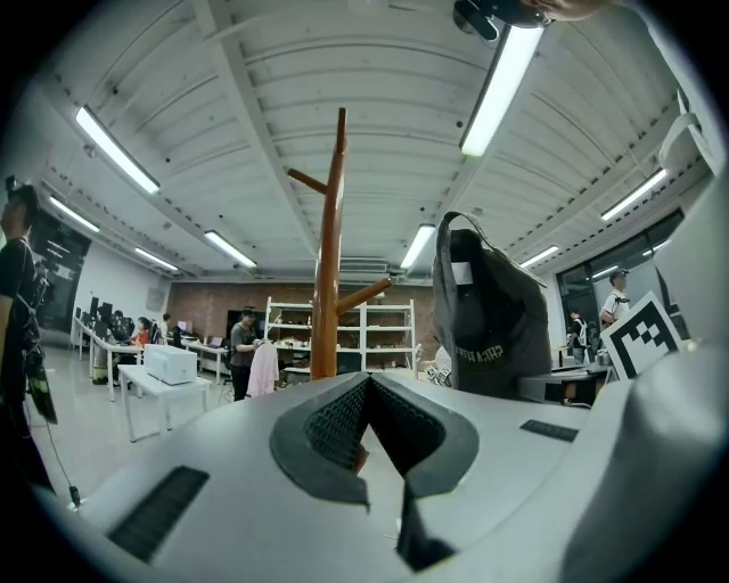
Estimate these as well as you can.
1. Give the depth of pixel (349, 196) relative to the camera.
About 76in.
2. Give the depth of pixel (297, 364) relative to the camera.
About 122in.
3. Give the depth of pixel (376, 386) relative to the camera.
About 4in.
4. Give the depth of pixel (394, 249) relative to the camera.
About 125in.
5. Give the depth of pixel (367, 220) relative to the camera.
About 94in.
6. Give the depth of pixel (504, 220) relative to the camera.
About 84in.
